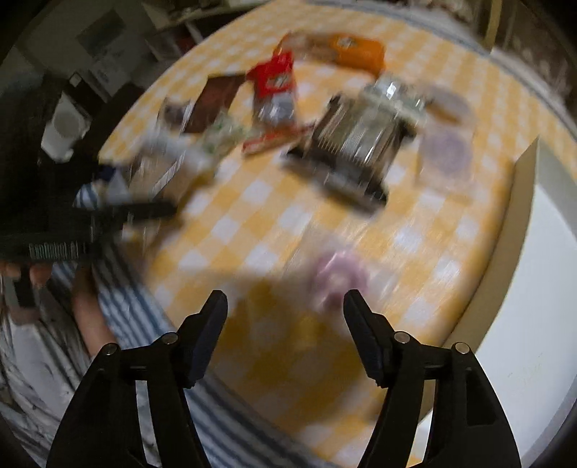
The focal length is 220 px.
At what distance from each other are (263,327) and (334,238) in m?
0.078

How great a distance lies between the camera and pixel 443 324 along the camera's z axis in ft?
0.379

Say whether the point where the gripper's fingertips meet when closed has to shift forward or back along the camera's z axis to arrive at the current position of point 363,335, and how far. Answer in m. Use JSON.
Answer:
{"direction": "back", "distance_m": 0.046}

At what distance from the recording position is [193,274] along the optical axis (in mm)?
163

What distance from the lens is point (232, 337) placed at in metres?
0.145

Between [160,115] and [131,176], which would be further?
[160,115]

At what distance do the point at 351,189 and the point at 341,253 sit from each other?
0.043m

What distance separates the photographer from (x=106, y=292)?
0.609 feet

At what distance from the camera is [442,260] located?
0.126m

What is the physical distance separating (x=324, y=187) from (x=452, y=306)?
0.420ft

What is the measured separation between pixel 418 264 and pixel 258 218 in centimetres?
11.9

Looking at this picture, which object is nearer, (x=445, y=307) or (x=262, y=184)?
(x=445, y=307)

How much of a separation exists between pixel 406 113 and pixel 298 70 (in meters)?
0.129

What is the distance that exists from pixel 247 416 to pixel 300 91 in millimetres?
289

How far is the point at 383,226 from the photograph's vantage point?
14.2 centimetres

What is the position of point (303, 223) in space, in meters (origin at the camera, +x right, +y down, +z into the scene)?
(0.014, -0.009, 0.156)

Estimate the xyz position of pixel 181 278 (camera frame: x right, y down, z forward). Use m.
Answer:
(-0.082, 0.034, 0.163)

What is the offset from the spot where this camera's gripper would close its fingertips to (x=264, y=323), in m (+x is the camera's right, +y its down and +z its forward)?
(-0.015, 0.024, 0.015)

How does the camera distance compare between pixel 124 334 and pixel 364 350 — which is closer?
pixel 364 350

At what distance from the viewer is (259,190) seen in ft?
0.554

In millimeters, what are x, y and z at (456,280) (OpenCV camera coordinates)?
(120, 31, 119)

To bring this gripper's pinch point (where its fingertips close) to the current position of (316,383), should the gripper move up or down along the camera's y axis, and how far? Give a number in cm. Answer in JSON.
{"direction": "down", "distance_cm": 6.3}

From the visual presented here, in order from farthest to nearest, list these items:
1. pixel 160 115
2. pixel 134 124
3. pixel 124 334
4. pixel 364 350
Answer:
pixel 134 124 → pixel 160 115 → pixel 124 334 → pixel 364 350

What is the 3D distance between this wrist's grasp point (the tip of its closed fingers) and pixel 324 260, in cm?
3.7

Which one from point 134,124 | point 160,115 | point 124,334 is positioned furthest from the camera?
point 134,124

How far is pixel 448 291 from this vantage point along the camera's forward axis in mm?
120

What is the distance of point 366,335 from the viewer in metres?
0.080
